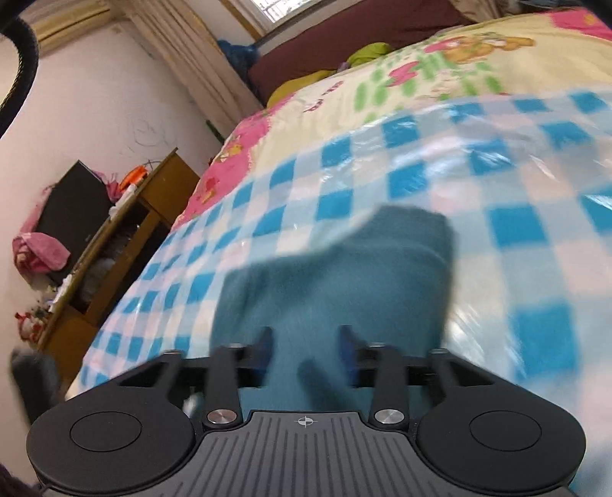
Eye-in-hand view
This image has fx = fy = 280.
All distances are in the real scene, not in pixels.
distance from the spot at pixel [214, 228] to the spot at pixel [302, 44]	179 cm
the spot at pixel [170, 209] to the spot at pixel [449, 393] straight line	153 cm
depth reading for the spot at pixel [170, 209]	136 cm
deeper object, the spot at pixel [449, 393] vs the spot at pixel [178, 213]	the spot at pixel [178, 213]
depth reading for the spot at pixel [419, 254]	22 cm
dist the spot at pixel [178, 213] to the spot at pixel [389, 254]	140 cm
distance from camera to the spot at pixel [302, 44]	159 cm
